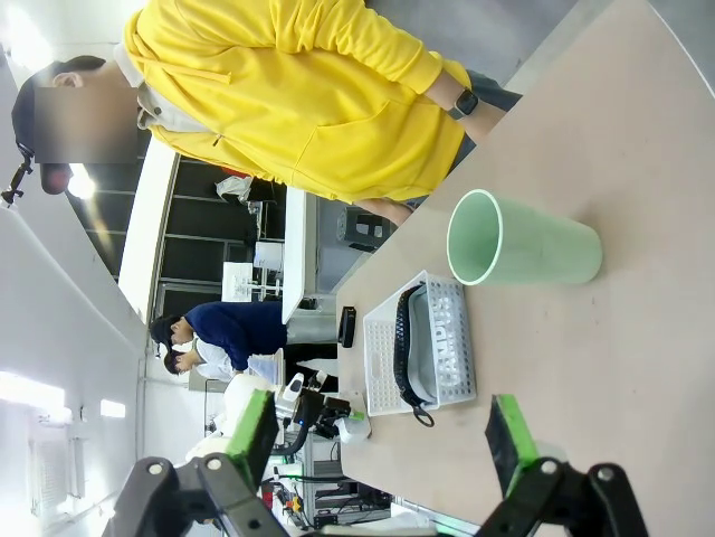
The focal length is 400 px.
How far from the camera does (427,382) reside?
0.58 metres

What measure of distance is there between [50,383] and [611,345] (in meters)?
3.28

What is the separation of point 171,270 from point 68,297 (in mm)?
2725

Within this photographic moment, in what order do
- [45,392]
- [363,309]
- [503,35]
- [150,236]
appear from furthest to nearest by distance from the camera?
1. [150,236]
2. [45,392]
3. [503,35]
4. [363,309]

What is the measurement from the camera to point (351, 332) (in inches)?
45.15

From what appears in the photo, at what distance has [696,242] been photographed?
271mm

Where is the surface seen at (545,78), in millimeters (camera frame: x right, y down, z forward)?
(254, -269, 464)

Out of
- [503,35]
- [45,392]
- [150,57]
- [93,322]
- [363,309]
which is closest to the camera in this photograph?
[150,57]

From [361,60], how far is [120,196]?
5283mm

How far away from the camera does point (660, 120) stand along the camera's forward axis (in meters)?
0.30

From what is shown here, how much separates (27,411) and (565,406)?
2.93 metres

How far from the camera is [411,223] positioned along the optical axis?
2.744ft

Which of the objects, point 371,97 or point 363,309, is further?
point 363,309

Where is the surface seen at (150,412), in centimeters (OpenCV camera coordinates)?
(-292.0, 188.3, 496.7)

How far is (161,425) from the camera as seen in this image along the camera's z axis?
195.67 inches

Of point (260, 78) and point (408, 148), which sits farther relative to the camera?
point (408, 148)

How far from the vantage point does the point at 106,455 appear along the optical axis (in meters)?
3.20

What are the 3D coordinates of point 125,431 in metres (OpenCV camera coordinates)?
(-2.692, 1.773, 3.928)

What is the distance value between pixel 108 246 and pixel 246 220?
2054mm

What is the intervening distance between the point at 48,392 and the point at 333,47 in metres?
3.02

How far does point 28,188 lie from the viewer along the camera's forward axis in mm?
2070

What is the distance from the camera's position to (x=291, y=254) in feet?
7.61

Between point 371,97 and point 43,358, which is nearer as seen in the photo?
point 371,97
